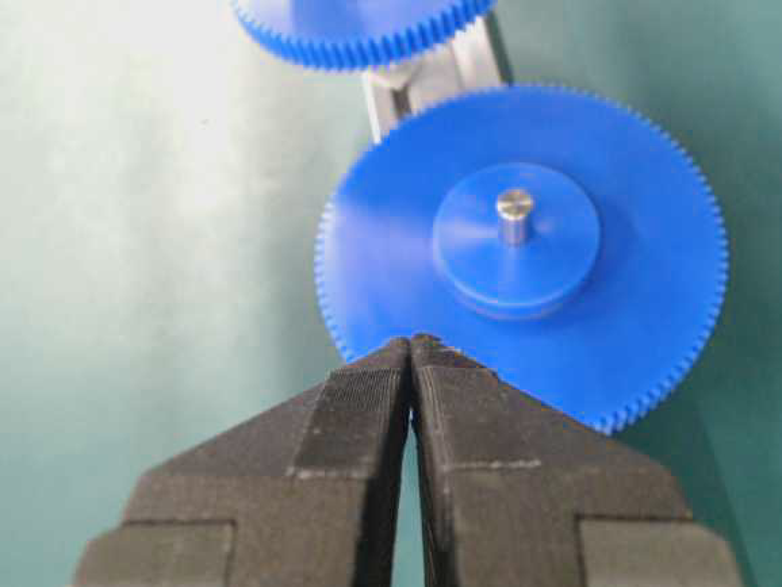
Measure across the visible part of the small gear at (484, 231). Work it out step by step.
Real size ≈ 14.3 cm
Endpoints: (337, 191), (723, 297)
Apparent size = √((723 − 337)² + (297 − 191)²) = 400 px
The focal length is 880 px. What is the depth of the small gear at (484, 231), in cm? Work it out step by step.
Depth = focal length × real size ÷ apparent size = 880 × 14.3 ÷ 400 = 31.5 cm
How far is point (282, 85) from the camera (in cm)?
42.1
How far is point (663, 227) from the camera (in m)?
0.309
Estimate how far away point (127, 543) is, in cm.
7.5
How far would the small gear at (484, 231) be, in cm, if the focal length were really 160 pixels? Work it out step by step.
Depth = focal length × real size ÷ apparent size = 160 × 14.3 ÷ 400 = 5.7 cm
